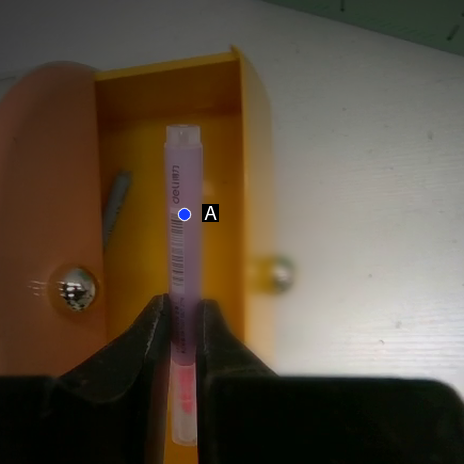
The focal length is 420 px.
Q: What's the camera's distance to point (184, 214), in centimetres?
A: 12.7 cm
